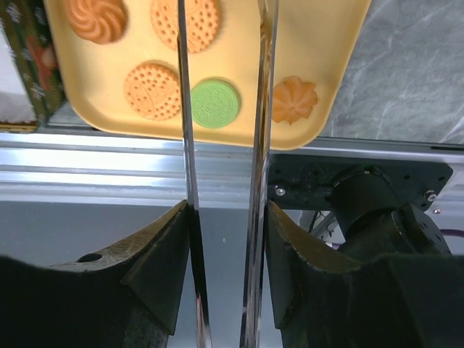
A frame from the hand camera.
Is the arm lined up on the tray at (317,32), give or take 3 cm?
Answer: No
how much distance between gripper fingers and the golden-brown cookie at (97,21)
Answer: Distance from the fingertips to the golden-brown cookie at (97,21): 16.1 cm.
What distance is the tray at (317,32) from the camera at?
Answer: The picture puts the tray at (317,32) at a depth of 21.7 cm.
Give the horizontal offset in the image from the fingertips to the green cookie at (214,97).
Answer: The sideways correction needed to align the end effector with the green cookie at (214,97) is 1.5 cm to the left.
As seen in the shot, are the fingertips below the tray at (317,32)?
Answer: Yes.
